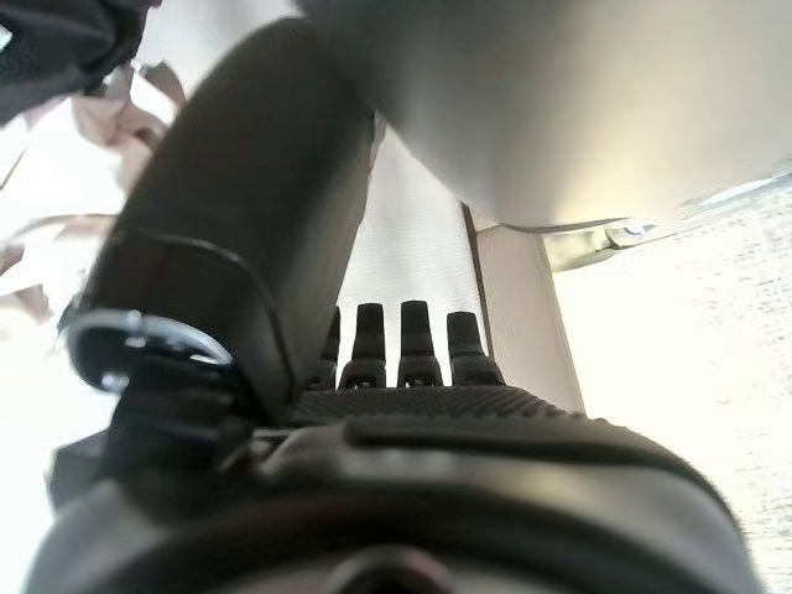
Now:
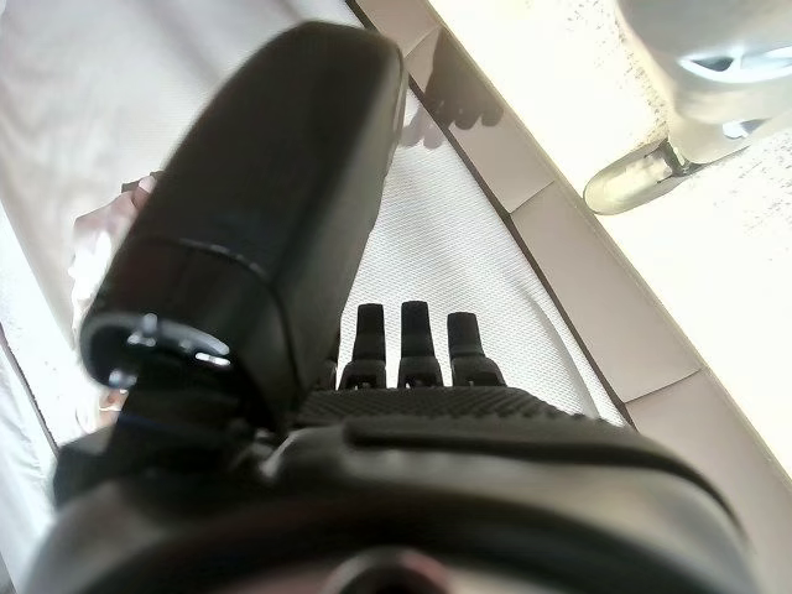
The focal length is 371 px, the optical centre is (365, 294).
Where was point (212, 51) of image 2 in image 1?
out of view
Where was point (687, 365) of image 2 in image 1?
hidden
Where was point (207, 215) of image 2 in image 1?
on the gripper
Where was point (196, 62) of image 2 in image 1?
out of view
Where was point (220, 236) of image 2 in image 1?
on the gripper
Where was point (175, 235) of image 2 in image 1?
on the gripper
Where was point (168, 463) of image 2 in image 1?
on the gripper
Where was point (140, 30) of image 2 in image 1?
out of view
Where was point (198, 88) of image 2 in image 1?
out of view
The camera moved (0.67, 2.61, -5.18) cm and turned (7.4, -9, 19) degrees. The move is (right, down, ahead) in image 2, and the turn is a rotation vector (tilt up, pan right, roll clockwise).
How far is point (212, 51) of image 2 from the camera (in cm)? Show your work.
Match in image 1: out of view, so can't triangulate
Depth ≈ 37.1 cm
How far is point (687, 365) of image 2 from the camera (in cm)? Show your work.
Match in image 1: hidden, so can't triangulate
Depth ≈ 37.3 cm
